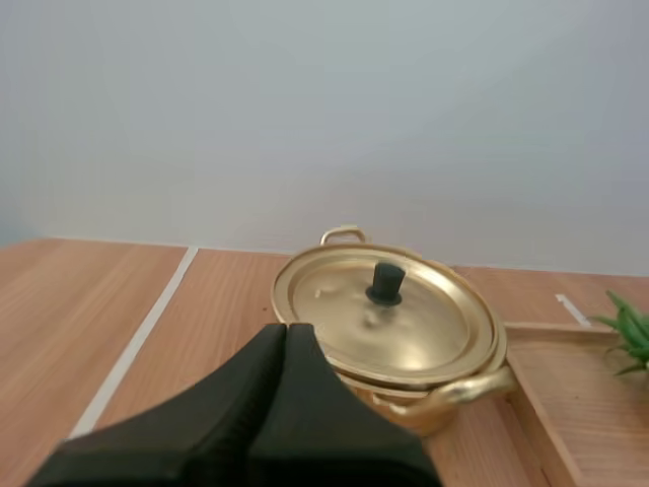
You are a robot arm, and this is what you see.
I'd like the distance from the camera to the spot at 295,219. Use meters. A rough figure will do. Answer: ~0.48 m
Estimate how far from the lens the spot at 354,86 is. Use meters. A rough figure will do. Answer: ~0.42 m
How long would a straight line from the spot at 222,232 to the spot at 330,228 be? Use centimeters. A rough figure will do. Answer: ~13 cm
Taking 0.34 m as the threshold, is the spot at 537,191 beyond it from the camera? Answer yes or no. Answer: yes
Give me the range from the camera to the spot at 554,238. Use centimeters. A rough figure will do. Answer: ~50 cm
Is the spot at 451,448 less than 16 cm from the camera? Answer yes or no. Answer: no
